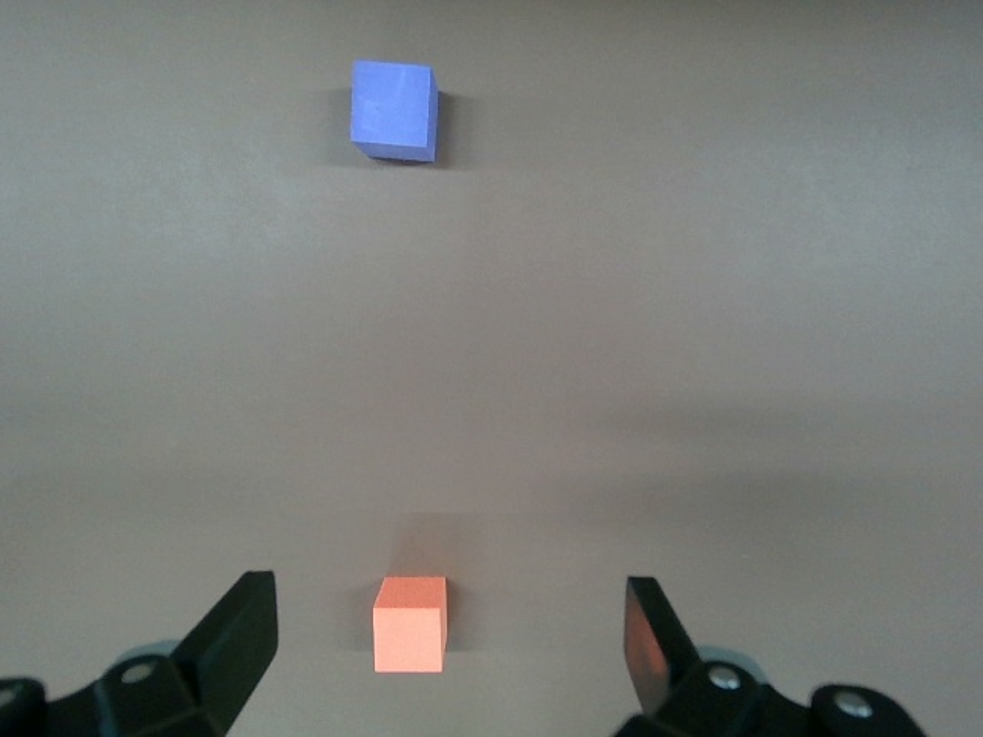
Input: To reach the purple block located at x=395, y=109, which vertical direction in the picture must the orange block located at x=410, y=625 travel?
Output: up
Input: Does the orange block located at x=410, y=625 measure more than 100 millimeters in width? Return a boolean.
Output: false
